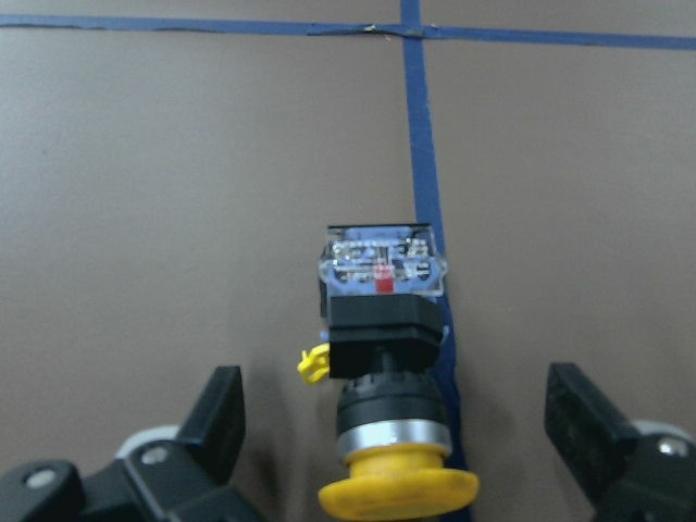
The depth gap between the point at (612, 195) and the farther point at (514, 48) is 46 millimeters.
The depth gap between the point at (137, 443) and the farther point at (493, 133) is 79 millimeters.
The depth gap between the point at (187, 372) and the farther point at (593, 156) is 58 millimeters.
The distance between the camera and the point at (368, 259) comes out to 154 millimeters.
